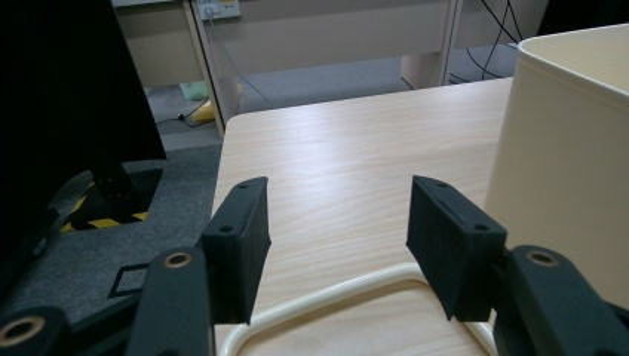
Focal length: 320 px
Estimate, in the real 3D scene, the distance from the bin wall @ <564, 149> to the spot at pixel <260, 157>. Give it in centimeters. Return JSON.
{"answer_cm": 29.1}
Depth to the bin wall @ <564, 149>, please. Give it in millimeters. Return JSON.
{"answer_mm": 162}
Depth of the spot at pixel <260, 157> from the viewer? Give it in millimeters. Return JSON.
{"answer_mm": 382}
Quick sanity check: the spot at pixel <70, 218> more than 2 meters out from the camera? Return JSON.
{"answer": false}
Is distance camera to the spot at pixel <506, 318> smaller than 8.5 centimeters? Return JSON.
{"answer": true}
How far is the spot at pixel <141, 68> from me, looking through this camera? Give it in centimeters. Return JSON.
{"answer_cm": 151.8}
